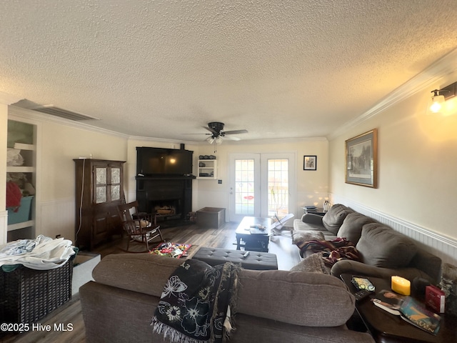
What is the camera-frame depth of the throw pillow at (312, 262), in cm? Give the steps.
Opposite edges: (290, 269), (330, 273)
Physical size across the line of sight ≈ 31.3 cm
Size in the image = √((330 − 290)² + (273 − 269)²) = 40 px
Focal length ≈ 190 px
Distance from the camera = focal length × physical size / size in the image = 190 × 31.3 / 40 = 148.7 cm
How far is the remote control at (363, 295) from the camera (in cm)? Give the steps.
Opposite edges: (355, 299), (372, 291)
Physical size across the line of sight ≈ 12.2 cm
Size in the image = √((372 − 355)² + (299 − 291)²) = 19 px
Distance from the camera = focal length × physical size / size in the image = 190 × 12.2 / 19 = 122.0 cm
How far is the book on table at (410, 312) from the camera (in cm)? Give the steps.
Opposite edges: (376, 295), (439, 328)
Physical size across the line of sight ≈ 40.2 cm
Size in the image = √((439 − 376)² + (328 − 295)²) = 71 px
Distance from the camera = focal length × physical size / size in the image = 190 × 40.2 / 71 = 107.6 cm
